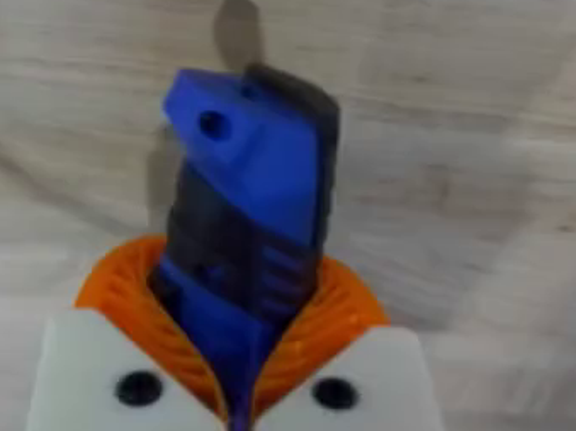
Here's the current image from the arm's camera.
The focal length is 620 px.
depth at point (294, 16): 0.202 meters.
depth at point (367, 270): 0.258 meters.
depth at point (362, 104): 0.221 meters.
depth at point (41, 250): 0.233 meters.
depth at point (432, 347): 0.283 meters.
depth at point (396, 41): 0.211 meters.
